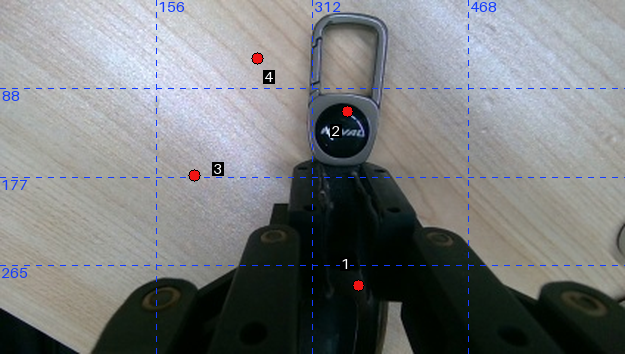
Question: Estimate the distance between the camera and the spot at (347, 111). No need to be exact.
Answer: 3 in.

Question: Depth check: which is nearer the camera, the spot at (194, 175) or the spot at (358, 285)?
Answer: The spot at (358, 285).

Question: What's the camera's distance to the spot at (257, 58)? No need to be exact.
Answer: 4 in.

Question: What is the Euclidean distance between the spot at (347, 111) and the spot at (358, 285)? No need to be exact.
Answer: 2 in.

